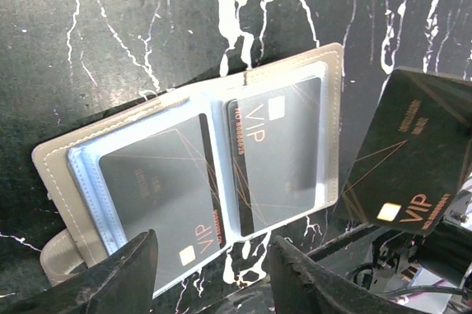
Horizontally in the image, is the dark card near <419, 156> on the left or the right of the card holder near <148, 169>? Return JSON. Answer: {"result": "right"}
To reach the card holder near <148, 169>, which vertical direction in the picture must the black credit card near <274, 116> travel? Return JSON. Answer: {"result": "down"}
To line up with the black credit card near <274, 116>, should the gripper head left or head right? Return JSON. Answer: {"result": "right"}
